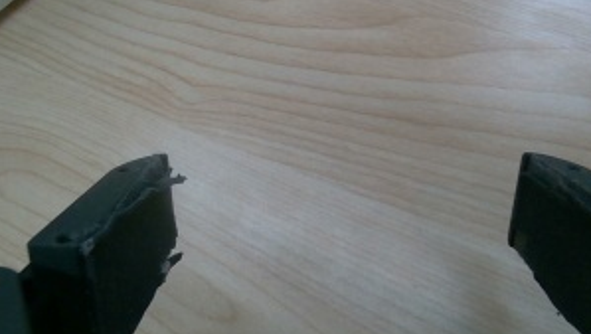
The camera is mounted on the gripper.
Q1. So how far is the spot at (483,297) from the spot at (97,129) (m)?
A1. The straight-line distance between the spot at (483,297) and the spot at (97,129) is 0.138 m.

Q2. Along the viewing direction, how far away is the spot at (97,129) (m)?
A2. Measured from the camera, the spot at (97,129) is 0.158 m away.

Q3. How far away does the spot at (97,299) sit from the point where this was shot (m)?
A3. From the viewpoint of this photo, the spot at (97,299) is 0.066 m away.

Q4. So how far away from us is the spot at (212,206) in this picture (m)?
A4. The camera sees the spot at (212,206) at a depth of 0.135 m.

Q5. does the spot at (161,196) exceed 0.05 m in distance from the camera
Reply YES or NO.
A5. YES.

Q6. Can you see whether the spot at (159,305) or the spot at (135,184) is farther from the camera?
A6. Of the spot at (159,305) and the spot at (135,184), the more remote from the camera is the spot at (159,305).

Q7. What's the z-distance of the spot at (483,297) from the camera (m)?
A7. The spot at (483,297) lies at roughly 0.110 m from the camera.

